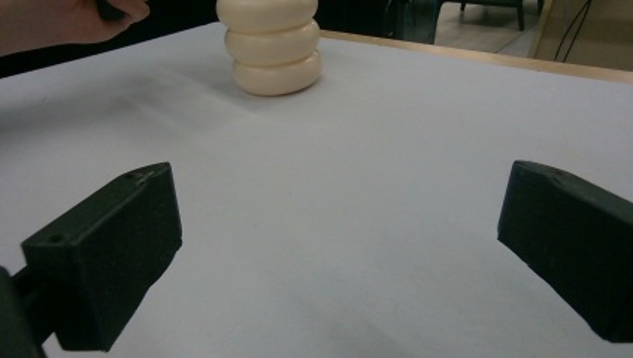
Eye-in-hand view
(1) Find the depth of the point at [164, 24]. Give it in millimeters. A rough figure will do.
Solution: Approx. 715 mm
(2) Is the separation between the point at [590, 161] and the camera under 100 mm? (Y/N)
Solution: N
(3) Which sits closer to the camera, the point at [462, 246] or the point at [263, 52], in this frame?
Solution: The point at [462, 246]
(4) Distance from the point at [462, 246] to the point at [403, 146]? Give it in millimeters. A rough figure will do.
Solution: Approx. 103 mm
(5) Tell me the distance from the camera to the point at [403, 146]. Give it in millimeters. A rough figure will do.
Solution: Approx. 254 mm
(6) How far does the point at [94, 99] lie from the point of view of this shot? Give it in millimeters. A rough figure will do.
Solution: Approx. 390 mm
